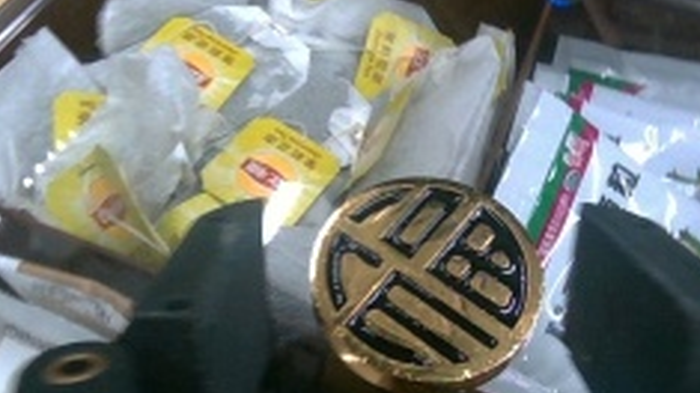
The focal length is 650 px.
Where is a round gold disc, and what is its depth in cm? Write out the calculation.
Position in the image: (424, 254)
Opposite edges: (314, 284), (540, 284)
Apparent size = 540 - 314 = 226 px
Actual size ≈ 3.2 cm
Distance = focal length · actual size / apparent size = 650 · 3.2 / 226 = 9.2 cm
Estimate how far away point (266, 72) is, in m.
0.19
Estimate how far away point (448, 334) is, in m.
0.09
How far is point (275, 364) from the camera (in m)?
0.13
